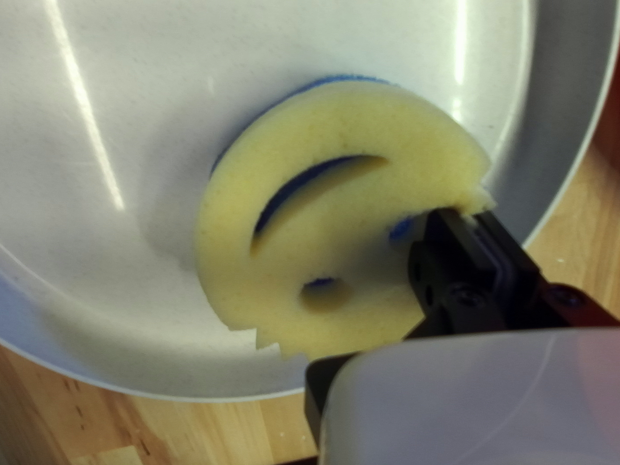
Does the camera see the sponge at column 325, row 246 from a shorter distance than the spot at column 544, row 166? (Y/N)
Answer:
Y
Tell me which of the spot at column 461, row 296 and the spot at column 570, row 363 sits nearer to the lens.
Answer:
I'd say the spot at column 570, row 363.
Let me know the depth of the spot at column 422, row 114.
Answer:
That's 138mm.
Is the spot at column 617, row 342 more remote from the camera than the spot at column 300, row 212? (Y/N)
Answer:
N
